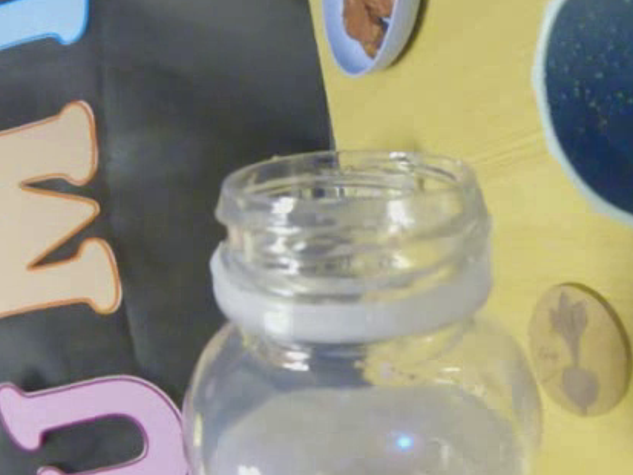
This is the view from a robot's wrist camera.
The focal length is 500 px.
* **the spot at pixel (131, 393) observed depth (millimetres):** 687
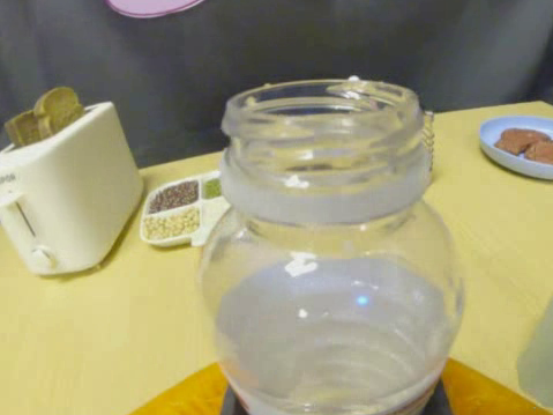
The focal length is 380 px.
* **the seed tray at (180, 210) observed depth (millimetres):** 455
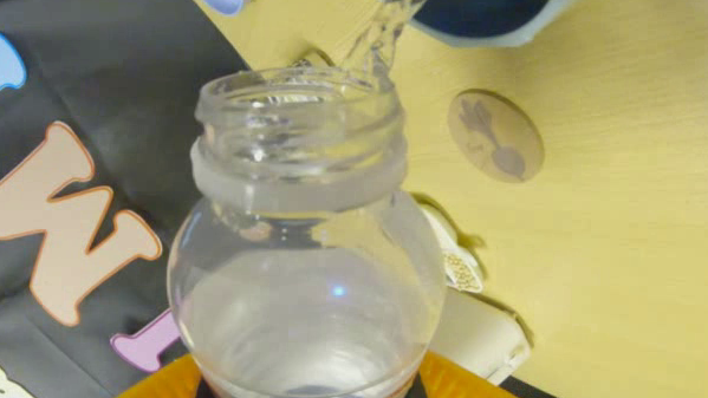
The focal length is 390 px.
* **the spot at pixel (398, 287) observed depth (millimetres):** 83
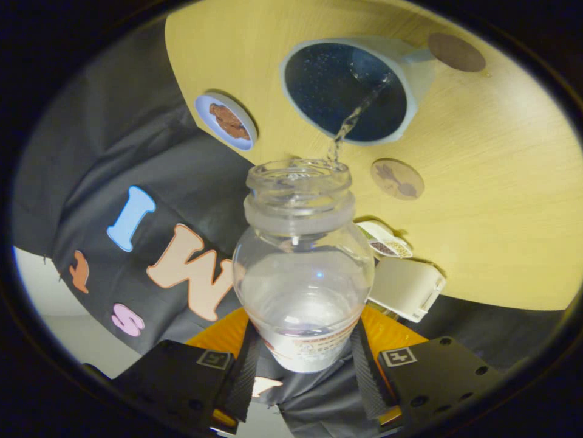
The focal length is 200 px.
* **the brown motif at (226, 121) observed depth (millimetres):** 380
